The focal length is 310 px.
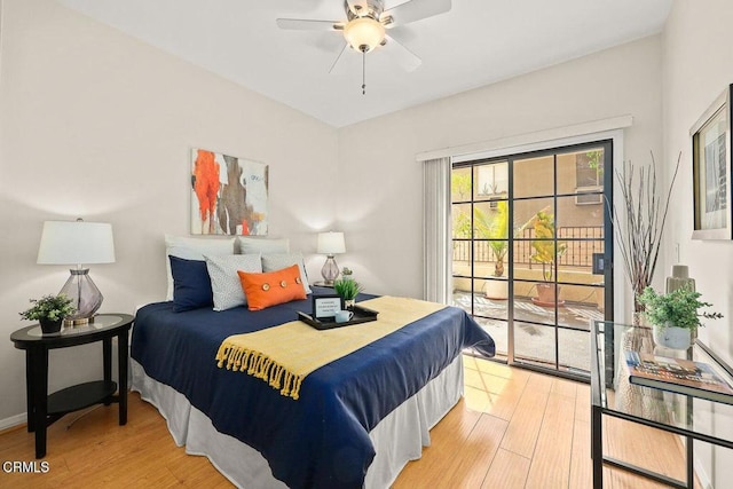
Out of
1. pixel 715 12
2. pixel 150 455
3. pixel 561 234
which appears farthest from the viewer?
pixel 561 234

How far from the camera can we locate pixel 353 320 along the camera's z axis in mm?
2014

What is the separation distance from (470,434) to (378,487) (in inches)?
30.7

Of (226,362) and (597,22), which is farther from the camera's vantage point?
(597,22)

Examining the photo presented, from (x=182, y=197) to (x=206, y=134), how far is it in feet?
2.12

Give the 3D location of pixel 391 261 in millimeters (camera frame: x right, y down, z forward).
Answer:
(301, 210, 3834)

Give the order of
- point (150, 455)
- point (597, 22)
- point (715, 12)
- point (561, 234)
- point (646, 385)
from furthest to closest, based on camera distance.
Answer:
point (561, 234), point (597, 22), point (150, 455), point (715, 12), point (646, 385)

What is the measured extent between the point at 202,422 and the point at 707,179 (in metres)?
2.81

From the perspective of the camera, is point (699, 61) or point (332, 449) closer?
point (332, 449)

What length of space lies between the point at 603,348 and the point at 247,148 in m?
3.33

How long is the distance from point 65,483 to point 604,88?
429cm

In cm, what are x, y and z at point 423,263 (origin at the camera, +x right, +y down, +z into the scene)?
(63, 22, 350)

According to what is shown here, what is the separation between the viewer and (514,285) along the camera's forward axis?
121 inches

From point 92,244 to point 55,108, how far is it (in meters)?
1.03

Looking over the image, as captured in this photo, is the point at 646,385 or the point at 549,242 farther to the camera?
the point at 549,242

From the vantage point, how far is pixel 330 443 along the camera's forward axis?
45.3 inches

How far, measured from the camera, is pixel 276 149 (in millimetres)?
3576

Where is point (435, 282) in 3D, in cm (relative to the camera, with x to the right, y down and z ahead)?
(75, 41, 338)

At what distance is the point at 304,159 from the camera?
3.91 meters

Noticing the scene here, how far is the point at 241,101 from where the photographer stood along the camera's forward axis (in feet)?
10.5

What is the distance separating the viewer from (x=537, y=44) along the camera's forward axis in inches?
97.1

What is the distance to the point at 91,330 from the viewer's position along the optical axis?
1875mm

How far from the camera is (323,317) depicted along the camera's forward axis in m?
1.99
